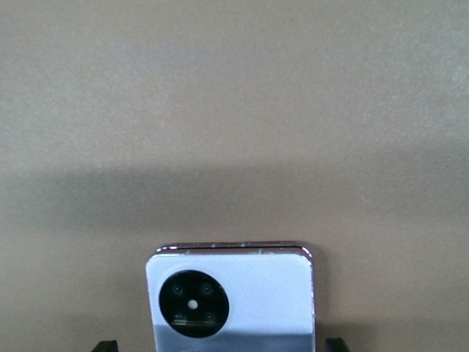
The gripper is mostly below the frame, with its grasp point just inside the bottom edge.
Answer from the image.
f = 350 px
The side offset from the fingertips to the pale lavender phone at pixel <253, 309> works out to 14 mm to the right.
